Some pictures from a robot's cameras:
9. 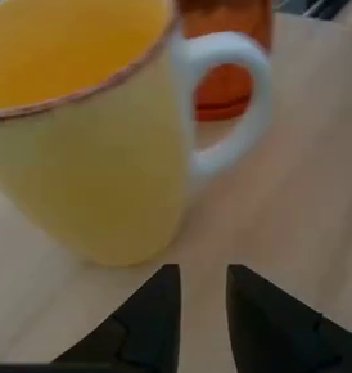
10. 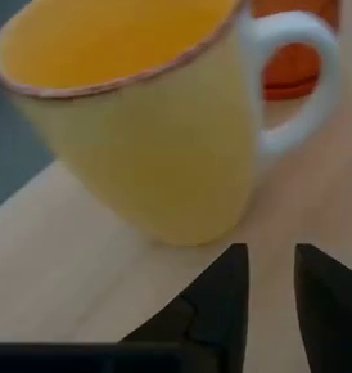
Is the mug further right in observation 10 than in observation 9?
yes
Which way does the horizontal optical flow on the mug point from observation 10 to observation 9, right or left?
left
